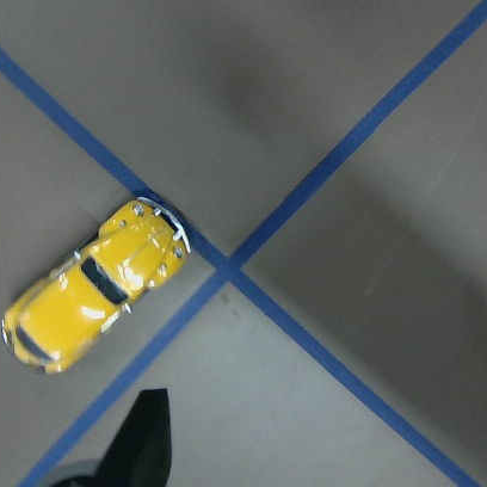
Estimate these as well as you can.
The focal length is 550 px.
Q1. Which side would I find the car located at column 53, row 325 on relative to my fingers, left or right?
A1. Confirmed: left.

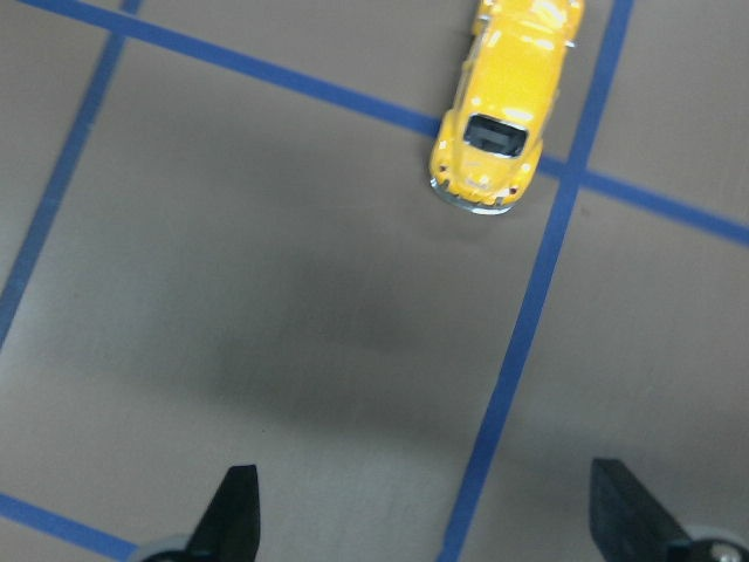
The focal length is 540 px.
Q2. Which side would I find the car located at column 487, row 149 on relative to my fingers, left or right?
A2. Confirmed: right.

